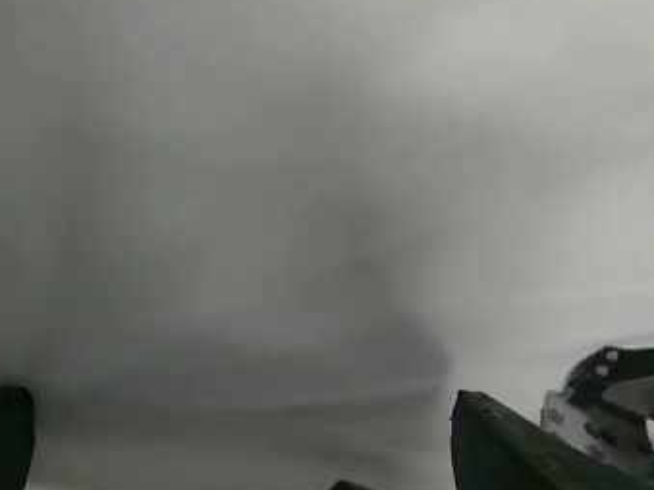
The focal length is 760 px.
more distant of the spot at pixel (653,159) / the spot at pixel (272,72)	the spot at pixel (653,159)
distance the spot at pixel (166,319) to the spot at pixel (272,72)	1.9 in
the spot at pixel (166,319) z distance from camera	5.4 in
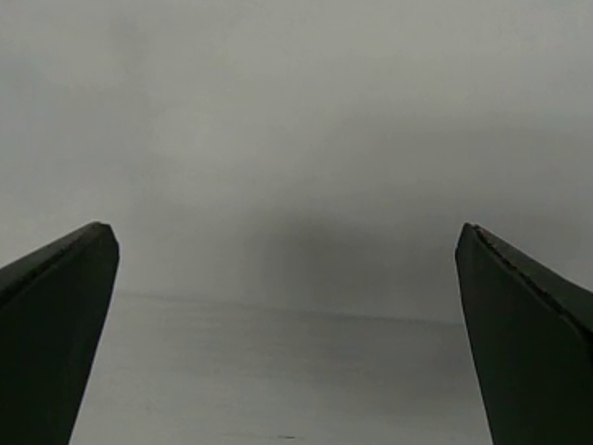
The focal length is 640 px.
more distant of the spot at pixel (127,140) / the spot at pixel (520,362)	the spot at pixel (127,140)
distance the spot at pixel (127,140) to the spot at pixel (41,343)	5.9 in
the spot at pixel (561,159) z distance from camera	9.0 in
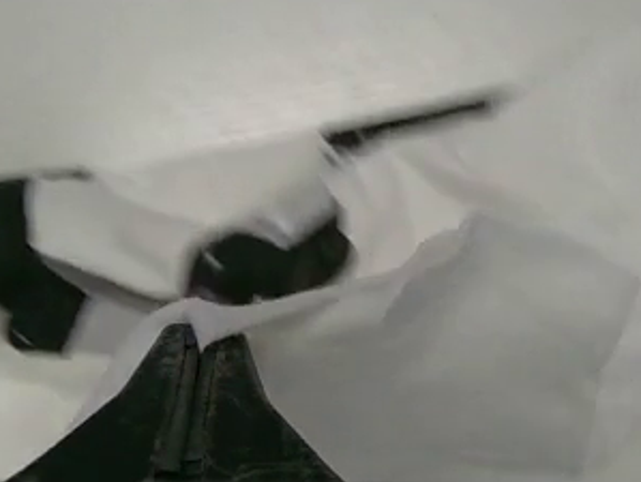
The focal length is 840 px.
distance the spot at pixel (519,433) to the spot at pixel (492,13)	6.4 in
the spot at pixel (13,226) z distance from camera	11.8 in
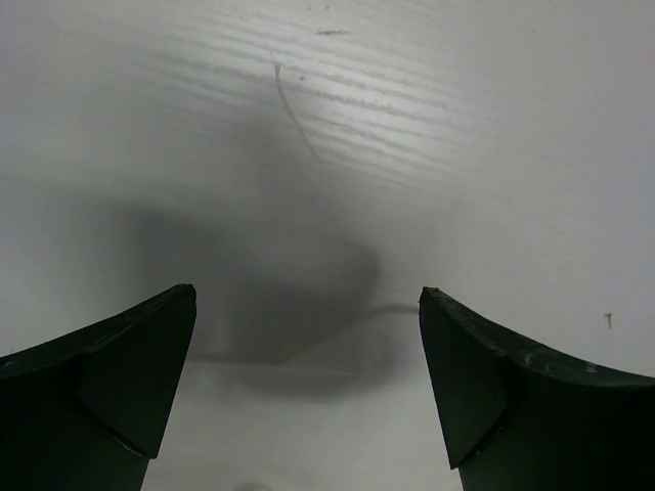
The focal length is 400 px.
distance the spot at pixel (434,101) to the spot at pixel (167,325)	5.2 in
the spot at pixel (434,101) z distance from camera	6.4 in
